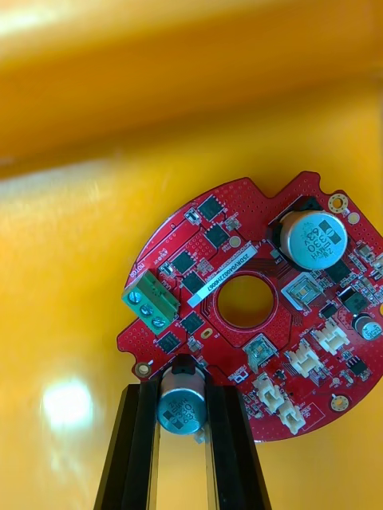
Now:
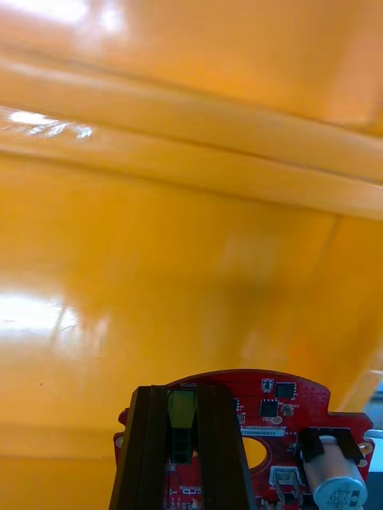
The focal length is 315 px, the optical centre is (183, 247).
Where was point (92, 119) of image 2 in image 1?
out of view
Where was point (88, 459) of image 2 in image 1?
out of view
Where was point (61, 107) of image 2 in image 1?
out of view
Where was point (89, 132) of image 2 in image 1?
out of view
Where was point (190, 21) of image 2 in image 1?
out of view
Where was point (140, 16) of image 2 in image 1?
out of view
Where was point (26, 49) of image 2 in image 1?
out of view
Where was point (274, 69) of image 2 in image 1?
out of view
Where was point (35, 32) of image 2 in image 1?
out of view
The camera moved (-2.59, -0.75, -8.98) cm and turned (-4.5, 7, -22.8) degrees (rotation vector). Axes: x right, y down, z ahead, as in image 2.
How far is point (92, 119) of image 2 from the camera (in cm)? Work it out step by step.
In image 1: out of view, so can't triangulate
Depth ≈ 10.4 cm
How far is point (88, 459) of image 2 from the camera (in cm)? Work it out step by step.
In image 1: out of view, so can't triangulate
Depth ≈ 27.6 cm
